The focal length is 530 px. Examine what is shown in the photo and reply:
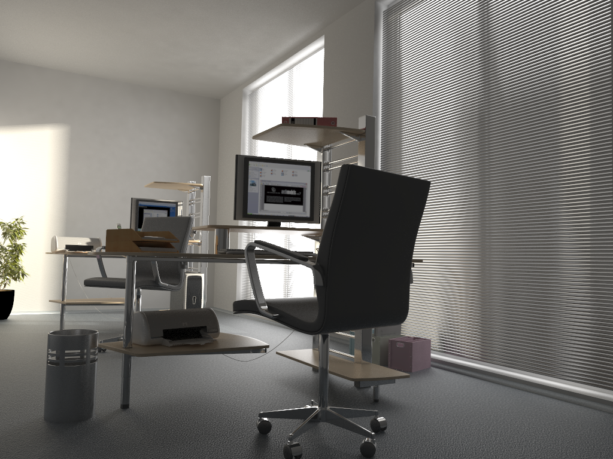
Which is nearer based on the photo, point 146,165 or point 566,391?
point 566,391

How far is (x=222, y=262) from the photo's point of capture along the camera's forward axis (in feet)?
8.45

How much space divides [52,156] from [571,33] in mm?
5775

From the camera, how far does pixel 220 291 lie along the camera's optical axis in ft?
23.8

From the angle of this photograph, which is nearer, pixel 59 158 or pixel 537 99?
pixel 537 99

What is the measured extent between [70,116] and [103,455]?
5.66 meters

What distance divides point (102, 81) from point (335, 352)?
5.24m

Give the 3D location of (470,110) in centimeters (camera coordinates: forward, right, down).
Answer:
(361, 111, -81)

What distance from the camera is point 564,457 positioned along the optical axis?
1.98 m

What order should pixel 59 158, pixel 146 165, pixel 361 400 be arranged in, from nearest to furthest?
pixel 361 400 < pixel 59 158 < pixel 146 165

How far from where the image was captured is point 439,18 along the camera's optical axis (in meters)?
3.92

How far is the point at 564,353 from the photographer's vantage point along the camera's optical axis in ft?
9.61

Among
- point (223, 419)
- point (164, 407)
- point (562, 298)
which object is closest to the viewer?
point (223, 419)

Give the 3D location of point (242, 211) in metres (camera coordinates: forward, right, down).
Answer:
(3.02, -0.37, -0.10)

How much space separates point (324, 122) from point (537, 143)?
1271mm

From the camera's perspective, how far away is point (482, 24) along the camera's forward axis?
3556 millimetres

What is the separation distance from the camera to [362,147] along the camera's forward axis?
3.09 meters

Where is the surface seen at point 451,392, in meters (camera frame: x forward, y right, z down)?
(2.93, 0.80, 0.90)

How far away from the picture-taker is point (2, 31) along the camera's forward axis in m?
5.47

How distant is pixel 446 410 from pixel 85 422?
5.41 ft

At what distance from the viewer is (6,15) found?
16.7 ft

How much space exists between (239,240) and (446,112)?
12.1 ft

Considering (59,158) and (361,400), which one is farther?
(59,158)
